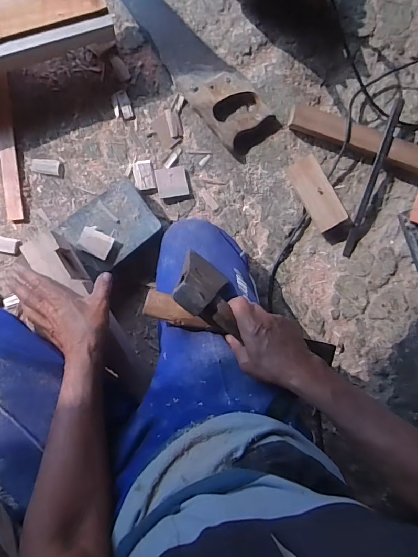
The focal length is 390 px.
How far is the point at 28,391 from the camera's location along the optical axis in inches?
19.17

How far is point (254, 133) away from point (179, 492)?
0.637 meters

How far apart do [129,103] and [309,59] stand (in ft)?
1.219

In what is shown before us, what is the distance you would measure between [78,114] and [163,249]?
318 millimetres

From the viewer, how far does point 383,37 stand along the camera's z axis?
80.5 cm

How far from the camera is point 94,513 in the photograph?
0.401m

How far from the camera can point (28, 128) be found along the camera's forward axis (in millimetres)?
737

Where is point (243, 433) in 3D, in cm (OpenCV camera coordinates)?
(3.9, 17.4, 43.5)

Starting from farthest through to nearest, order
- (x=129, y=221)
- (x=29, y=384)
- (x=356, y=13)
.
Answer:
(x=356, y=13), (x=129, y=221), (x=29, y=384)

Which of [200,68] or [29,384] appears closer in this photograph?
[29,384]

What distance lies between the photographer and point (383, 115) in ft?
2.606

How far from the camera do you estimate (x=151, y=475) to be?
0.413m

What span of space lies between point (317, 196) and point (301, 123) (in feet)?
0.487

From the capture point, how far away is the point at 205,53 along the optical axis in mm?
755

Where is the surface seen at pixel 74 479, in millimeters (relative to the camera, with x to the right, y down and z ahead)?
(-141, 210, 406)

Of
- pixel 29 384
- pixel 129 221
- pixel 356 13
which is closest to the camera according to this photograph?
pixel 29 384

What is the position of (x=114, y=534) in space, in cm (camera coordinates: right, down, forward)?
(-9.9, 26.7, 40.6)

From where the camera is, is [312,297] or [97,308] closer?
[97,308]

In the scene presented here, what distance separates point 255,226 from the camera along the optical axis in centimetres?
79.9

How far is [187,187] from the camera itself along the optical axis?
77.0 centimetres

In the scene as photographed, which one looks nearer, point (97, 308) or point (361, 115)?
point (97, 308)

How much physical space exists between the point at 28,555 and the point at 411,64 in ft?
3.306

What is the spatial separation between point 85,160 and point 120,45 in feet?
0.778
